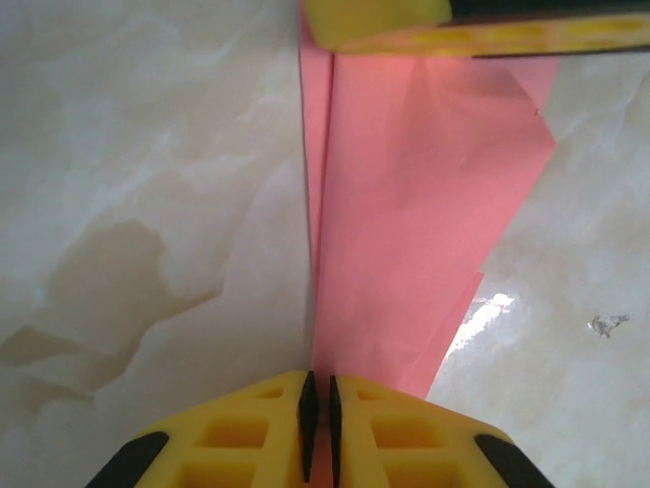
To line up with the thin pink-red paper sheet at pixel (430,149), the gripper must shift right.
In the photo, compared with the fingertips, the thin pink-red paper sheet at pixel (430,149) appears higher.
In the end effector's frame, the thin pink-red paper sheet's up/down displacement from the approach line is 50 mm up.
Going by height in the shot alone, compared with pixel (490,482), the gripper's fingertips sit higher.
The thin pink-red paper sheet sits 98 mm from the camera.
